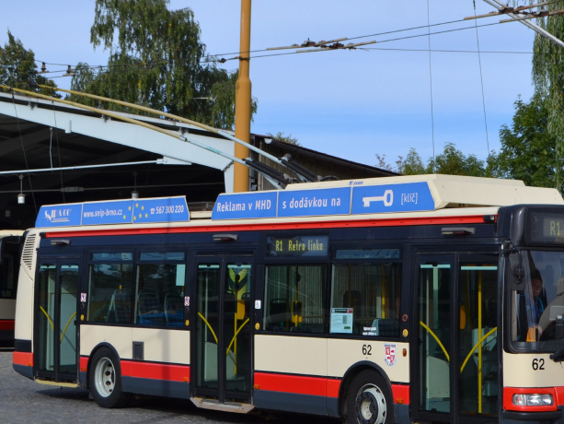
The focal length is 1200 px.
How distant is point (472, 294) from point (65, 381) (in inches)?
317

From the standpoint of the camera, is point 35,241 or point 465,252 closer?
point 465,252

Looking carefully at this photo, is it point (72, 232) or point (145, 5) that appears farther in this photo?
point (145, 5)

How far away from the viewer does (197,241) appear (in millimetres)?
16165

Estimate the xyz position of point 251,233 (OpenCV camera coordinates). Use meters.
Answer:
(-0.38, 0.27, 15.34)

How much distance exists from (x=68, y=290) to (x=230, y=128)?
36657 mm

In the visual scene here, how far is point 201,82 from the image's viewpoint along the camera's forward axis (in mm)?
58783

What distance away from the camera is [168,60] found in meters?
56.7

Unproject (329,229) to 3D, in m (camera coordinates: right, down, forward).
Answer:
(0.56, 0.21, 14.17)

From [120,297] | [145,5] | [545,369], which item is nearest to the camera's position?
[545,369]

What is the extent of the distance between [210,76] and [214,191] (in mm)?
16223

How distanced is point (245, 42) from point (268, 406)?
754cm

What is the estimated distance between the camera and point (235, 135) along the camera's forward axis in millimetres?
19232

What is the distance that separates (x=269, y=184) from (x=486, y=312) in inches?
782

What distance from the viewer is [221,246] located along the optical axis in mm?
15756

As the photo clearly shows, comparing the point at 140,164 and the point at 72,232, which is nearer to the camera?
the point at 72,232

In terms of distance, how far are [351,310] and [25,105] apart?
20169mm

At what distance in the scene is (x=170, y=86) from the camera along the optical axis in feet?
186

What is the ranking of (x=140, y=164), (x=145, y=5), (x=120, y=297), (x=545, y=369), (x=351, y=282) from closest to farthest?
(x=545, y=369) → (x=351, y=282) → (x=120, y=297) → (x=140, y=164) → (x=145, y=5)

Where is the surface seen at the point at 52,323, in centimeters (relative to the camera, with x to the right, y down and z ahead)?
(-341, 167, 1856)

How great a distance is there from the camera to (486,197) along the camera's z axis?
13.1 metres

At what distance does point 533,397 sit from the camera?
11.5 metres

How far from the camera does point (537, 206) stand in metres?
12.0
